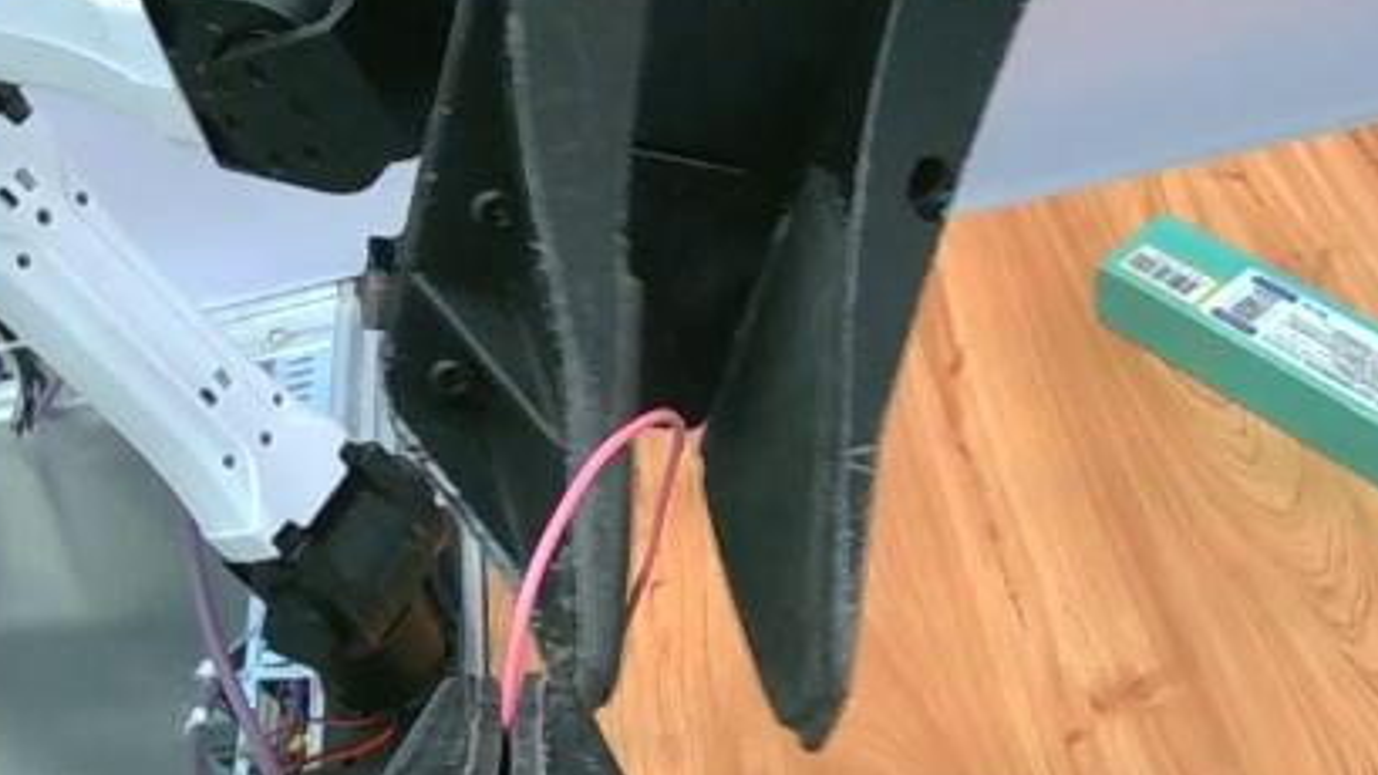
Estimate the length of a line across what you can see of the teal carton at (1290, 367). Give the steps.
True size ~ 6.1 cm
Opposite edges: (1264, 418), (1327, 298)
Apparent size = sqrt((1327 - 1264)**2 + (418 - 298)**2) = 136 px
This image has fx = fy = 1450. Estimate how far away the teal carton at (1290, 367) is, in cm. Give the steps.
Distance = focal length * true size / apparent size = 1450 * 6.1 / 136 = 65.0 cm
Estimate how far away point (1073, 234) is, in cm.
79.3
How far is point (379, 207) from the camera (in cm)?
89.4
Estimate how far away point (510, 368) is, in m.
0.231
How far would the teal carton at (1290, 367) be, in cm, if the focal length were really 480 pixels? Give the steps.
Distance = focal length * true size / apparent size = 480 * 6.1 / 136 = 21.5 cm
